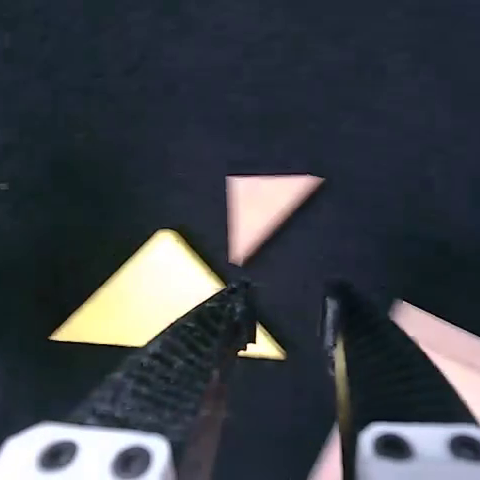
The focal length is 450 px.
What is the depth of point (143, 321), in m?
0.20
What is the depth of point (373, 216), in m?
0.19
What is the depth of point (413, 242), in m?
0.19
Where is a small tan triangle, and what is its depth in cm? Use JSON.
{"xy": [261, 200], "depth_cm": 19.4}
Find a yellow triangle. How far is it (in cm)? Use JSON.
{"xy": [165, 280], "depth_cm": 20.0}
